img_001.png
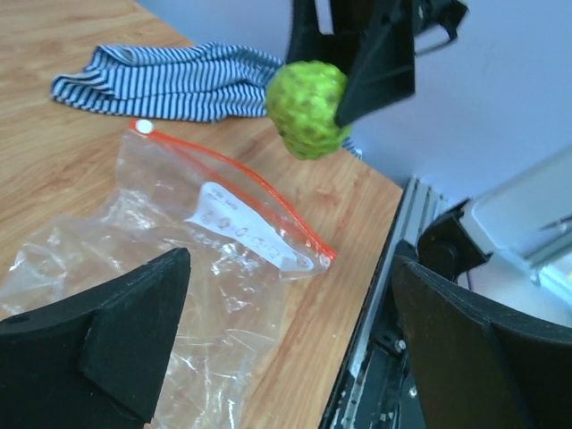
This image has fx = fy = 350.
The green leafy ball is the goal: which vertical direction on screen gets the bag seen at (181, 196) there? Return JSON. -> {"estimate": "up"}
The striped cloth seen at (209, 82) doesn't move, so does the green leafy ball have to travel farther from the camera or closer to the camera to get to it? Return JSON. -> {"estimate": "farther"}
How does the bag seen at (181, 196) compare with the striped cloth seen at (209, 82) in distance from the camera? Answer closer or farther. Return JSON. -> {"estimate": "closer"}
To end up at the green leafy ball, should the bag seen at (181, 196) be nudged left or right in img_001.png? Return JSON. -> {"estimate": "right"}
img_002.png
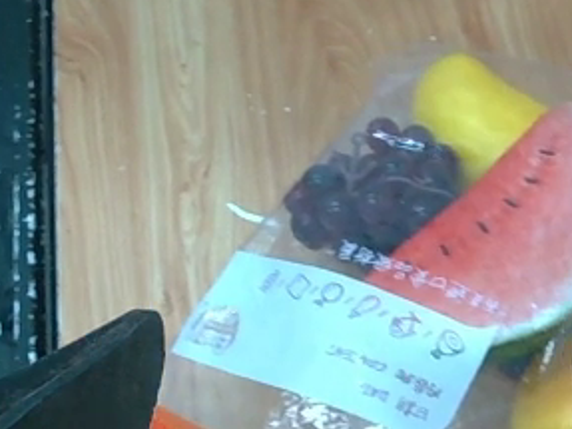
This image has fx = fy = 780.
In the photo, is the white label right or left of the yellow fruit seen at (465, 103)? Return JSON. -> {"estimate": "left"}
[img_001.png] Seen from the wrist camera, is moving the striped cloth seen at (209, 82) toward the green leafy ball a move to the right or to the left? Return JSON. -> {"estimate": "right"}
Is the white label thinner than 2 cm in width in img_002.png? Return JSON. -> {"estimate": false}
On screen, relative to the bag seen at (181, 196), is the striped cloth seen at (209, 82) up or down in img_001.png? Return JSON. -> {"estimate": "up"}
